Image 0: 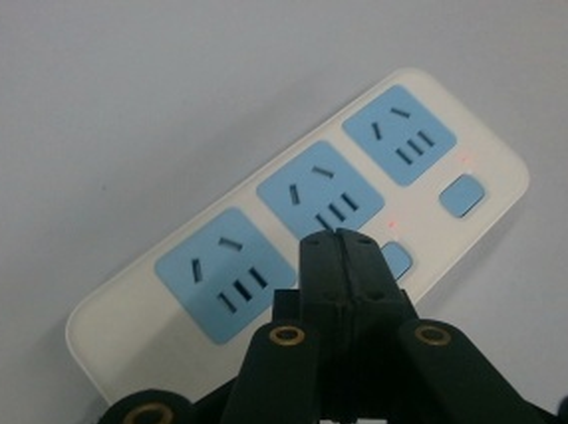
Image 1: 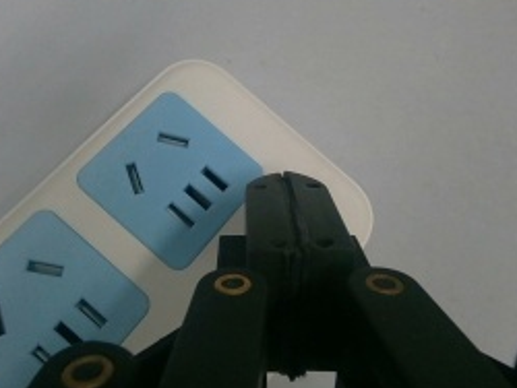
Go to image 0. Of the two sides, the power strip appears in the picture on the right.
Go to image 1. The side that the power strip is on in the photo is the left.
